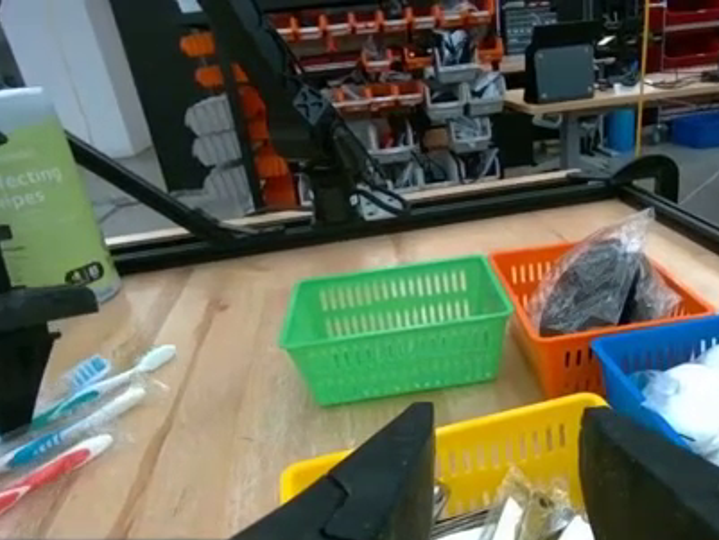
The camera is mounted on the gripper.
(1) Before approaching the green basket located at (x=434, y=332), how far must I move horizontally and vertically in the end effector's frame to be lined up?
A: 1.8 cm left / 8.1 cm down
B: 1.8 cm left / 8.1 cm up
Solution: A
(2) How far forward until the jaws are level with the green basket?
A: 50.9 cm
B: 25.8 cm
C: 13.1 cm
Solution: B
